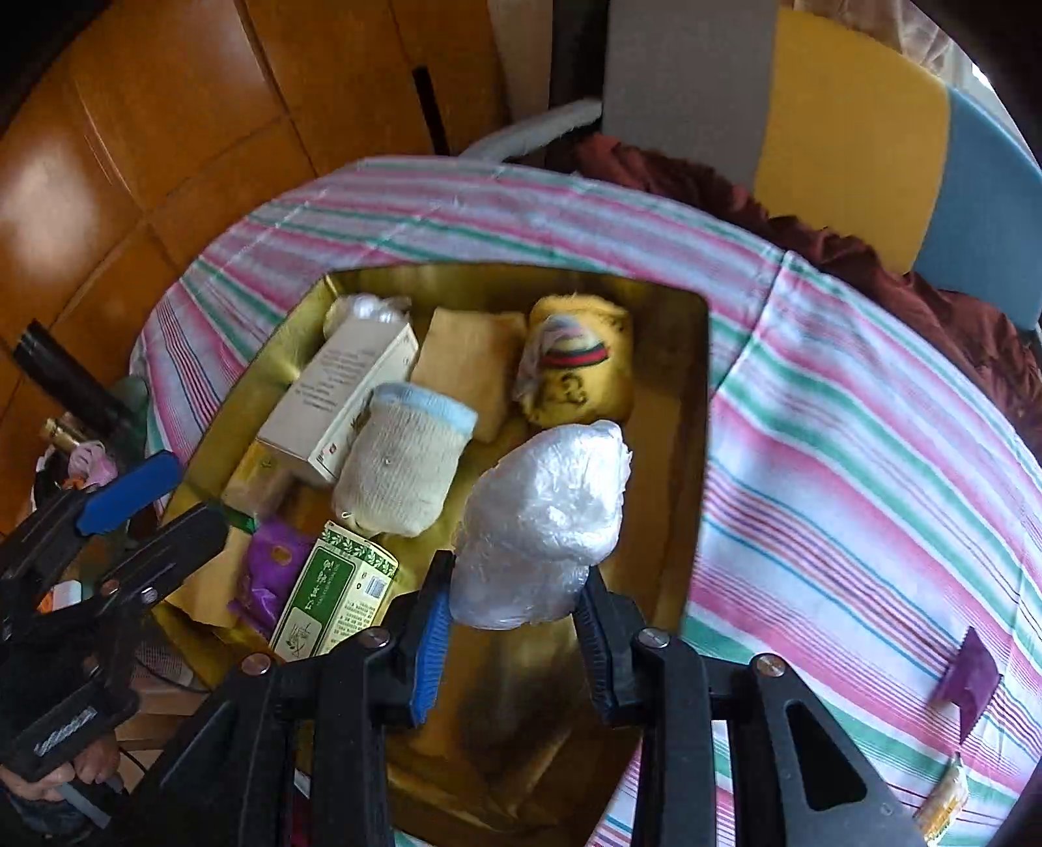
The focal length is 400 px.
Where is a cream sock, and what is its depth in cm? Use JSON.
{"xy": [399, 468], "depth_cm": 17.1}
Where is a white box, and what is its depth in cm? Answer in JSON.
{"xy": [309, 427], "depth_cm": 18.3}
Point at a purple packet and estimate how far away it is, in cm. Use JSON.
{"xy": [277, 554], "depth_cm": 17.5}
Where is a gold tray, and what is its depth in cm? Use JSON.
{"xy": [512, 760], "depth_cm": 14.4}
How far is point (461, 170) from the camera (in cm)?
44.1
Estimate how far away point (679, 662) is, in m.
0.068
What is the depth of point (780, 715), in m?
0.049
